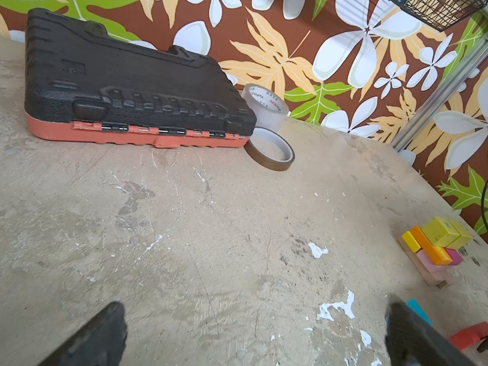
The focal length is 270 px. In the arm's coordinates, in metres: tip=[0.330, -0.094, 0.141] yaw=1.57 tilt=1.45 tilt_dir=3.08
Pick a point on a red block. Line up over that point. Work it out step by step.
Red block: at (471, 336)
Going straight down, the gripper lands: below the picture
Error right in the picture ≈ 0.356 m
Error up in the picture ≈ 0.111 m
Picture right, in the arm's axes = (cos(yaw), sin(yaw)) = (cos(1.57), sin(1.57)) = (0.001, 1.000)
Picture up, in the arm's axes = (-sin(yaw), cos(yaw)) = (-1.000, 0.001)
Move = error right × picture right + error up × picture up = 0.356 × (0.001, 1.000) + 0.111 × (-1.000, 0.001) = (-0.111, 0.356) m
Goal = tip + move = (0.330, -0.094) + (-0.111, 0.356) = (0.219, 0.262) m
Distance to move = √((-0.111)² + 0.356²) = 0.373 m
Lined up before the move (within 0.02 m)? 0.373 ≥ 0.02, so no
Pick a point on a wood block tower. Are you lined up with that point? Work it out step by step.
Wood block tower: at (432, 247)
Going straight down, the gripper lands: below the picture
Error right in the picture ≈ 0.327 m
Error up in the picture ≈ 0.206 m
Picture right, in the arm's axes = (cos(yaw), sin(yaw)) = (cos(1.57), sin(1.57)) = (0.001, 1.000)
Picture up, in the arm's axes = (-sin(yaw), cos(yaw)) = (-1.000, 0.001)
Move = error right × picture right + error up × picture up = 0.327 × (0.001, 1.000) + 0.206 × (-1.000, 0.001) = (-0.206, 0.327) m
Goal = tip + move = (0.330, -0.094) + (-0.206, 0.327) = (0.124, 0.233) m
Distance to move = √((-0.206)² + 0.327²) = 0.386 m
Lined up (within 0.02 m)? 0.386 ≥ 0.02, so no
